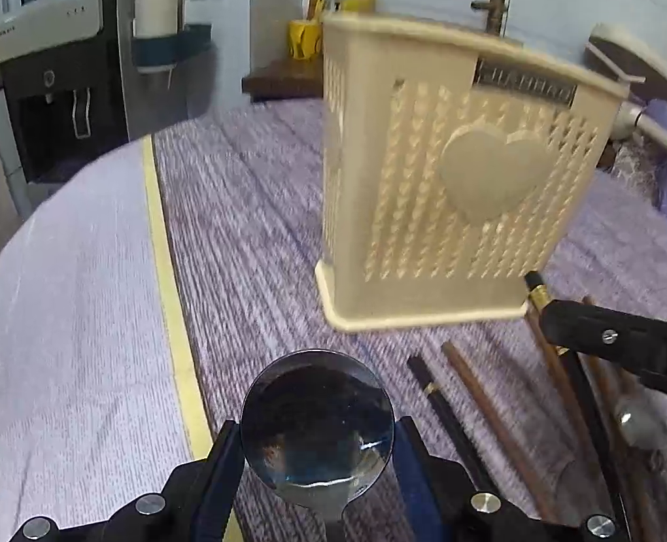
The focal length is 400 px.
Please tell me the depth of the worktop at [250, 227] as seen from the camera. Answer: From the lens, the worktop at [250, 227] is about 28.6 centimeters away.
What's the difference between how far the spoon at [316, 425] is and how far the spot at pixel [119, 514] is from the camera? Answer: Measured from the camera, the spoon at [316, 425] sits behind the spot at pixel [119, 514] by 4.6 centimeters.
Relative to the camera, is the spot at pixel [274, 8] nearer than the spot at pixel [84, 206]? Answer: Nope
Let me know the depth of the spot at pixel [199, 199]. Answer: The spot at pixel [199, 199] lies at roughly 31.1 centimeters from the camera.
